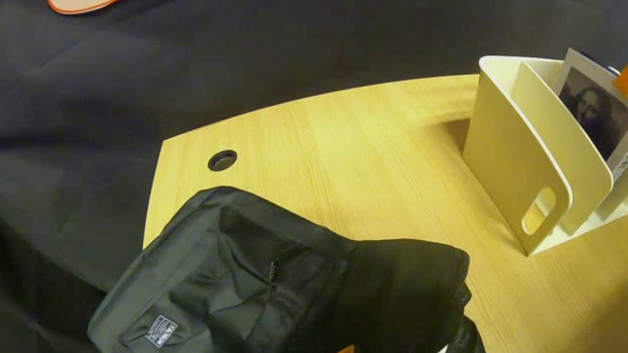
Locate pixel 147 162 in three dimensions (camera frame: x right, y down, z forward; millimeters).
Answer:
(-387, -53, 653)

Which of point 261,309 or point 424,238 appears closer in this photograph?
point 261,309

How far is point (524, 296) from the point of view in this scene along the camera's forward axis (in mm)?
292

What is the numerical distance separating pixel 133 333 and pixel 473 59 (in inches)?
32.81

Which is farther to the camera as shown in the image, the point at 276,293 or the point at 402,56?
the point at 402,56

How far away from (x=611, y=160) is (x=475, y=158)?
0.21m

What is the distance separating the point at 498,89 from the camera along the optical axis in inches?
12.86

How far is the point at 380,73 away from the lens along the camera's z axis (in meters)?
0.62

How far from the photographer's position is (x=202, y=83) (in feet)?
1.78

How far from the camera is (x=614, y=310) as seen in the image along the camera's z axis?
235 mm

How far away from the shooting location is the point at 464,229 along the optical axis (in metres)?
0.38

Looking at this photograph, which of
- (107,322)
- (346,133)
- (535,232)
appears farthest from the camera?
(346,133)

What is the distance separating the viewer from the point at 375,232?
399 millimetres

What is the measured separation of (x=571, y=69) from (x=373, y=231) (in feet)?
1.29

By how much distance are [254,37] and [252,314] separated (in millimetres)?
482

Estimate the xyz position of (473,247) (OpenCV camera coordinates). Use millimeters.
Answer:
(209, 100, 358)

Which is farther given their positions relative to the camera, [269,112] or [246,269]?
[269,112]

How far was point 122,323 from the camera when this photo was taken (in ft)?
0.87

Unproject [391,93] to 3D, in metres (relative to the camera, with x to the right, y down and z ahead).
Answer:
(0.160, -0.209, 0.643)

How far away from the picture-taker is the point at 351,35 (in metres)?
0.52

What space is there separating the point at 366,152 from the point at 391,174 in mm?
70

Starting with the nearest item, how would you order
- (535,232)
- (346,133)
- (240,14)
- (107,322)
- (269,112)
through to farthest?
(107,322) → (535,232) → (240,14) → (346,133) → (269,112)

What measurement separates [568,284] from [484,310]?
139 millimetres
